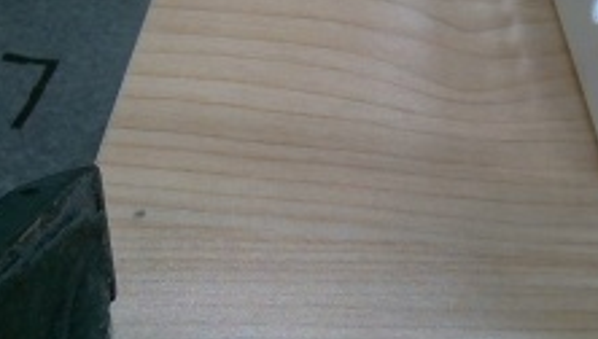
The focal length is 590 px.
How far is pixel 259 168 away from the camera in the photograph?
0.447 ft

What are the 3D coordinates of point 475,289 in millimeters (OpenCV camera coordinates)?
(37, 25, 120)

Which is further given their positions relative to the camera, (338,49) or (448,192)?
(338,49)

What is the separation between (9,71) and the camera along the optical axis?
3.400 feet

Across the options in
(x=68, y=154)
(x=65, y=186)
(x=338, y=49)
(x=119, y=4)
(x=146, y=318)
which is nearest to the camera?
(x=65, y=186)

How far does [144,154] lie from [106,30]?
41.38 inches

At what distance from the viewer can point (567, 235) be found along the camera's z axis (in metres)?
0.13

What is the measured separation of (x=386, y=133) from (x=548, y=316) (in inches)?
2.22

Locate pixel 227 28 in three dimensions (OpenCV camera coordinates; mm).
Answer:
(-19, -39, 165)

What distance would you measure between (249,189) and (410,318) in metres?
0.04

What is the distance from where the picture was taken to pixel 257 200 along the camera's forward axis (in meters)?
0.13

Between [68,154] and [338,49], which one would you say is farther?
[68,154]

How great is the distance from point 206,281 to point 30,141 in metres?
0.93

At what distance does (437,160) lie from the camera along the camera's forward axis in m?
0.14

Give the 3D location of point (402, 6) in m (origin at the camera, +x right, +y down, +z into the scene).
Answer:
(0.031, -0.049, 0.175)

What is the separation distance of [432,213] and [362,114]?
3.3 cm

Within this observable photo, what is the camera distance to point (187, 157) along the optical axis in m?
0.14

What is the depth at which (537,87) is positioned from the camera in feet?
0.52

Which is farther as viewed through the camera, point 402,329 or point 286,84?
point 286,84

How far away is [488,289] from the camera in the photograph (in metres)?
0.12

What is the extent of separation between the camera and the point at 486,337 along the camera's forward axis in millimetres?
114

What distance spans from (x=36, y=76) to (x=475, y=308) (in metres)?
1.05

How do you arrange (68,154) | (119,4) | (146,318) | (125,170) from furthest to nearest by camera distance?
1. (119,4)
2. (68,154)
3. (125,170)
4. (146,318)
